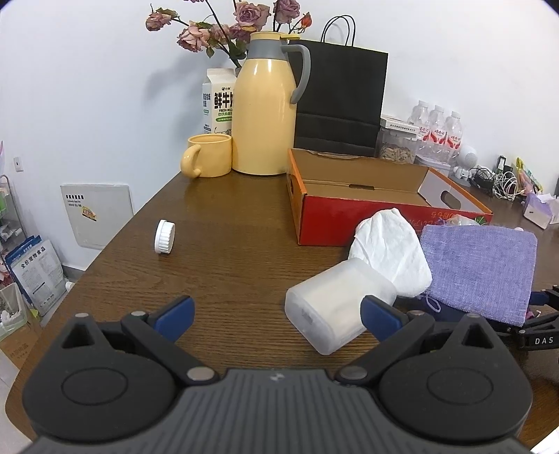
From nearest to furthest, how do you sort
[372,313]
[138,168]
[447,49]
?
[372,313]
[447,49]
[138,168]

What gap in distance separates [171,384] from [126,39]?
98.9 centimetres

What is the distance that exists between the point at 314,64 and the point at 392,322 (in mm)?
643

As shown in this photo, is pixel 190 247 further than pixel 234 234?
No

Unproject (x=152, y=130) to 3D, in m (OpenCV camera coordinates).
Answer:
(-0.420, -0.343, 0.753)

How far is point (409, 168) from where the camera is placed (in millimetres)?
512

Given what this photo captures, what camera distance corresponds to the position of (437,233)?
251 millimetres

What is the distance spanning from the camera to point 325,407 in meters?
0.05

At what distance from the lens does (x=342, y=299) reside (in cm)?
20.9

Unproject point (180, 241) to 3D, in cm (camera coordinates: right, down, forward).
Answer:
(-13.0, 1.1, 33.1)

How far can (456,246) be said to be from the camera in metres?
0.23

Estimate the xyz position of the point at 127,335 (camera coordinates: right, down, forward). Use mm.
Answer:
(-56, 38, 80)

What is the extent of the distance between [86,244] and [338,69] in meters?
1.27

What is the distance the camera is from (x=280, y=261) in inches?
12.17

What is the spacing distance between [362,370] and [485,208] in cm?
44.1

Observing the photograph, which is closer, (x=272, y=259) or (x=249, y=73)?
(x=272, y=259)

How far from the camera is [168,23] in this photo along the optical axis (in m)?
0.45

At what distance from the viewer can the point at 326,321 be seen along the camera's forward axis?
19.3cm

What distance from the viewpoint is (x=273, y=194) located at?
472 mm

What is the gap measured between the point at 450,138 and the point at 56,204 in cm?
164.5

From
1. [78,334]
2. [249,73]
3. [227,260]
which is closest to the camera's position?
[78,334]

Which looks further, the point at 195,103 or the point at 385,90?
the point at 195,103

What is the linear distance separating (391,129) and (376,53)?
203mm
